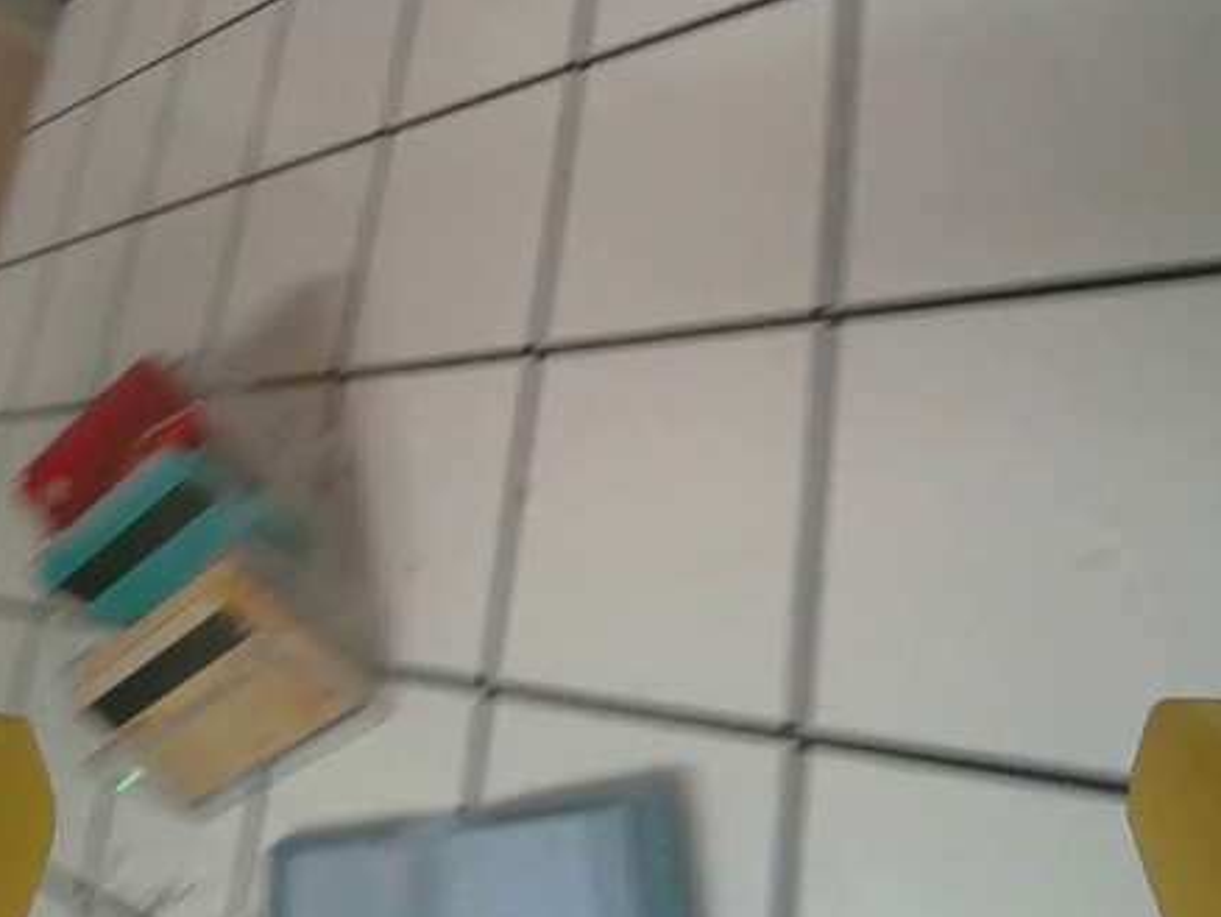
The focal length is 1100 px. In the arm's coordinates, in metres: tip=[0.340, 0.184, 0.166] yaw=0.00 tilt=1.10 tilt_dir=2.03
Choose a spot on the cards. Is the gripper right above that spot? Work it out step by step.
Cards: pixel (564, 865)
Spot straight below the gripper: (1148, 830)
Offset right in the image: about -0.135 m
Offset up in the image: about -0.002 m
Image right, in the arm's axes = (cos(yaw), sin(yaw)) = (cos(0.00), sin(0.00)) = (1.000, 0.000)
Image up, in the arm's axes = (-sin(yaw), cos(yaw)) = (0.000, 1.000)
Move = offset right * image right + offset up * image up = -0.135 * (1.000, 0.000) + (-0.002) * (0.000, 1.000) = (-0.135, -0.002) m
New position = tip + move = (0.340, 0.184) + (-0.135, -0.002) = (0.205, 0.182) m
Distance to move = sqrt((-0.135)^2 + (-0.002)^2) = 0.135 m
Lined up (within 0.02 m)? 0.135 >= 0.02, so no
